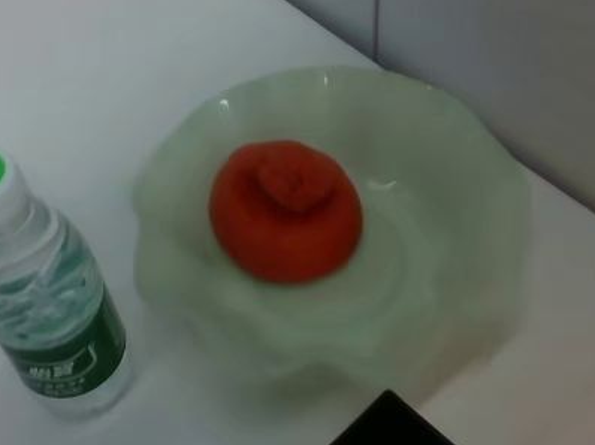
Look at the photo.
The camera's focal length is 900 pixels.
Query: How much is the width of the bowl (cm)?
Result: 22 cm or so.
